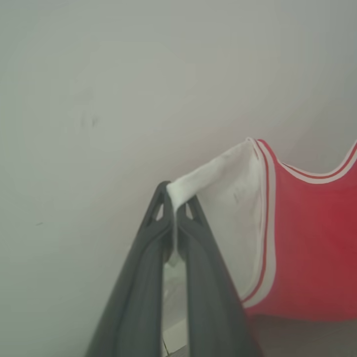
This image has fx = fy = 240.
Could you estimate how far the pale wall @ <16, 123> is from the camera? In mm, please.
I'd say 255 millimetres.
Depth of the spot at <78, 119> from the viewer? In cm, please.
27.0 centimetres or so.
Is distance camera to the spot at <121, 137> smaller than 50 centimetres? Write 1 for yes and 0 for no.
1
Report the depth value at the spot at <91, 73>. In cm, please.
The camera is 25.3 centimetres from the spot at <91, 73>.
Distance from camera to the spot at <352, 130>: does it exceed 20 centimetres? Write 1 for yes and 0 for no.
1
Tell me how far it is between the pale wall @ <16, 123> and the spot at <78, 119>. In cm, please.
I get 6.3 centimetres.
